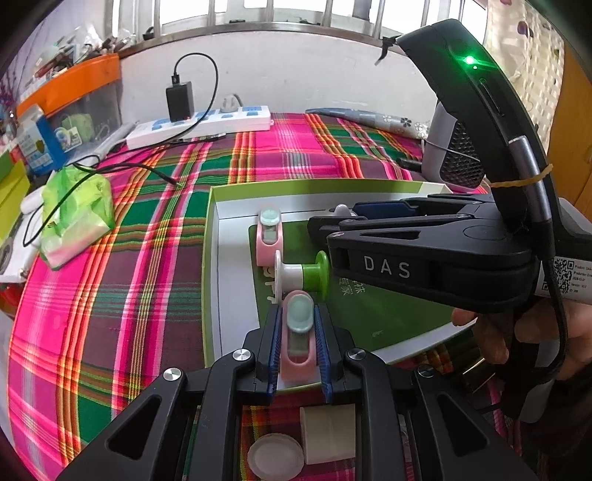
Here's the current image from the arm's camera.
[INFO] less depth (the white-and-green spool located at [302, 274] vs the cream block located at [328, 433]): the cream block
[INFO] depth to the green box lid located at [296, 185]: 18 cm
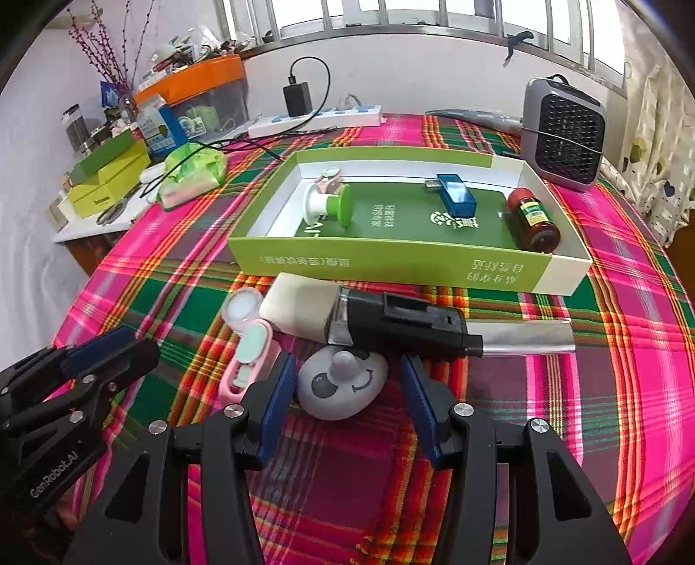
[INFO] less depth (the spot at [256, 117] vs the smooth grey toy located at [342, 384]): the smooth grey toy located at [342, 384]
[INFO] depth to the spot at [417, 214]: 21 cm
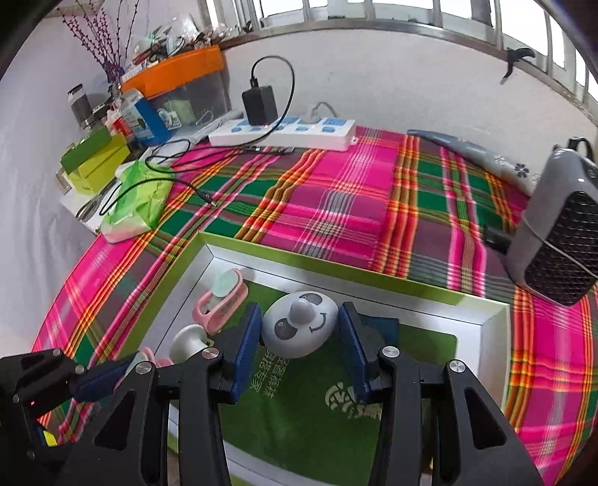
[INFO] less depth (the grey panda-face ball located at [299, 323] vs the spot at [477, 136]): the grey panda-face ball located at [299, 323]
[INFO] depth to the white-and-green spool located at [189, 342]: 13 cm
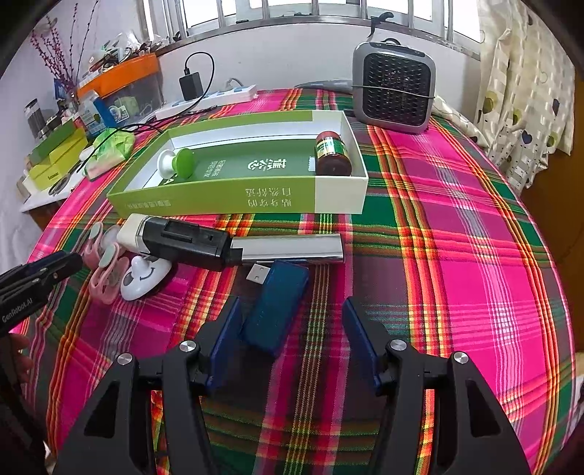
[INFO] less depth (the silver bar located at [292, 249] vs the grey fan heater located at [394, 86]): the silver bar
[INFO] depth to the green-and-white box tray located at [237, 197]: 16 cm
